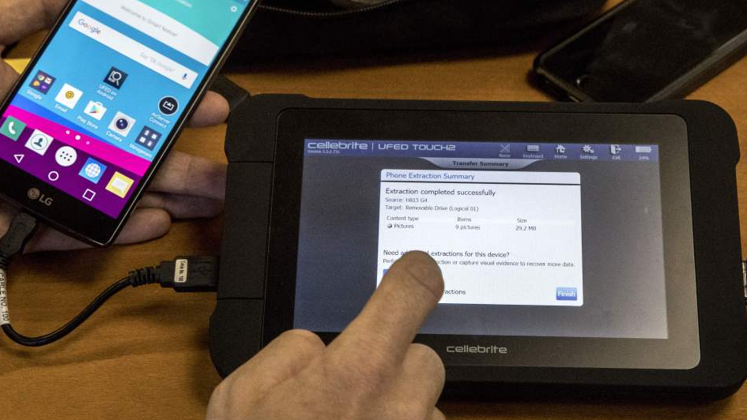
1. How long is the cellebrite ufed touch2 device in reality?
8.9 inches
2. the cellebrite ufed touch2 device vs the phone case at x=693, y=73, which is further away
the phone case
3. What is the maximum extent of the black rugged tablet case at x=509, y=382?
9.0 inches
